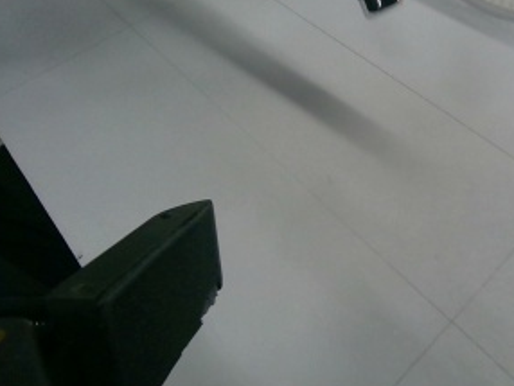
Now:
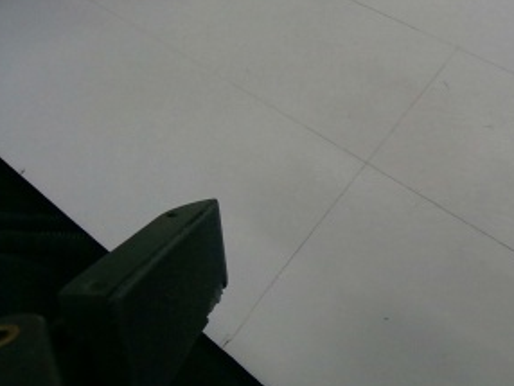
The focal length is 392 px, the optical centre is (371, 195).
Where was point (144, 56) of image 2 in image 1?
[223, 143]
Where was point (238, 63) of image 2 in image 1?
[319, 168]
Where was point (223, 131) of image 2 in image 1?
[294, 248]
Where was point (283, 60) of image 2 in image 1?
[368, 172]
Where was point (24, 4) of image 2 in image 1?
[118, 68]
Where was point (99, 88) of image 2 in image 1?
[172, 172]
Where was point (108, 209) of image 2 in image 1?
hidden
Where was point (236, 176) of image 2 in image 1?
[301, 307]
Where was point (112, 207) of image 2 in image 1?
hidden
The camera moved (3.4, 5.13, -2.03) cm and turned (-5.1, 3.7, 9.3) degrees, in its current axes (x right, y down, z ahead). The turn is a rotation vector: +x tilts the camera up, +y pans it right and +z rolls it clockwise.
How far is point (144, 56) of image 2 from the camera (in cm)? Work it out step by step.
In image 1: (223, 143)
Lens distortion: small
With the camera's turn undone = (223, 143) rotated by (5.1, -3.7, -9.3) degrees = (181, 133)
Parallax in y = 133 − 56 = 77 px
Pixels from centre = 133 − 195 = -62 px
Depth = (focal length × move down − pixels from centre × move ahead) ÷ parallax = (392 × 5.13 − (-62) × (-2.03)) ÷ 77 = (2010.96 − 125.86) ÷ 77 = 1885.1 ÷ 77 = 24.5 cm
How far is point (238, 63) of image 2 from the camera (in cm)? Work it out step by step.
In image 1: (319, 168)
Lens distortion: small
With the camera's turn undone = (319, 168) rotated by (5.1, -3.7, -9.3) degrees = (286, 143)
Parallax in y = 143 − 63 = 80 px
Pixels from centre = 143 − 195 = -52 px
Depth = (focal length × move down − pixels from centre × move ahead) ÷ parallax = (392 × 5.13 − (-52) × (-2.03)) ÷ 80 = (2010.96 − 105.56) ÷ 80 = 1905.4 ÷ 80 = 23.8 cm
